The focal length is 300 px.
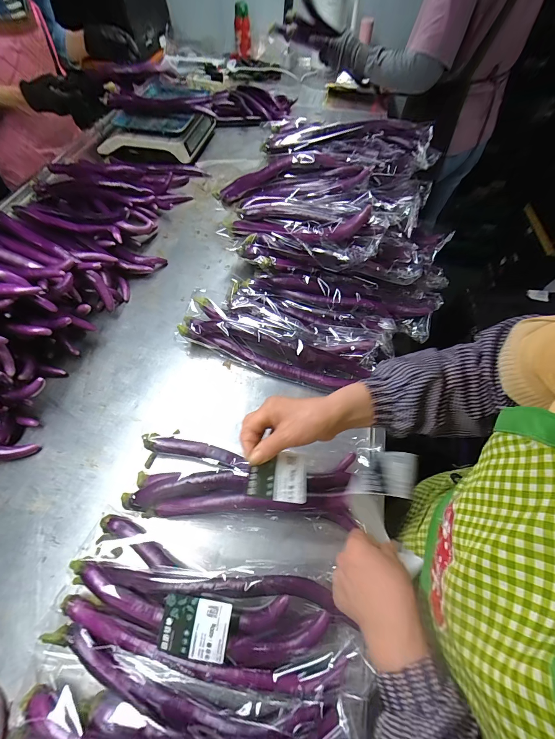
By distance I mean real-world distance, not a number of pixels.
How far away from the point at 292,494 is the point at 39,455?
0.452 metres

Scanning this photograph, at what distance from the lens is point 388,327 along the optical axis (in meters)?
0.626

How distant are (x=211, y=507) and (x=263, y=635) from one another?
0.532 ft

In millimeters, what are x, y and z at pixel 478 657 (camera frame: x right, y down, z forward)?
(126, 181, 189)

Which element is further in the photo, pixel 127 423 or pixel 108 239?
pixel 108 239

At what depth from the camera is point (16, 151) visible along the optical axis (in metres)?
1.017

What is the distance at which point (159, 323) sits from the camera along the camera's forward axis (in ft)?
2.231

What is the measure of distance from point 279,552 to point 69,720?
279mm

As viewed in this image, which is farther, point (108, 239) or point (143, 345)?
point (108, 239)

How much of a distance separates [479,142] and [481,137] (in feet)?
0.080

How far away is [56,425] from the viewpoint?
546mm

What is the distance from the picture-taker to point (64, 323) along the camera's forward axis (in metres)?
0.524

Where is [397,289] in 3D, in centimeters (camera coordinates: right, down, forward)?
(24.7, -16.6, 62.1)

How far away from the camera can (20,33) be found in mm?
849

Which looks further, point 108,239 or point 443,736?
point 108,239

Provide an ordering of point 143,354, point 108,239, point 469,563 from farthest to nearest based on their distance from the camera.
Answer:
point 108,239
point 143,354
point 469,563

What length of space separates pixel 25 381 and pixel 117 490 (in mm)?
278

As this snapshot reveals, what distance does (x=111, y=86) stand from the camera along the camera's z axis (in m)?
0.956

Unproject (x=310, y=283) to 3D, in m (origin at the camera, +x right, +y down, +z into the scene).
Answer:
(0.071, -0.184, 0.646)

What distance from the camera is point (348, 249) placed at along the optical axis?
0.557 metres

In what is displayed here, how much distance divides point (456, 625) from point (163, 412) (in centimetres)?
51.0

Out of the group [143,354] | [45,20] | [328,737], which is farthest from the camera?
[45,20]

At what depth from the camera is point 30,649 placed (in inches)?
15.27
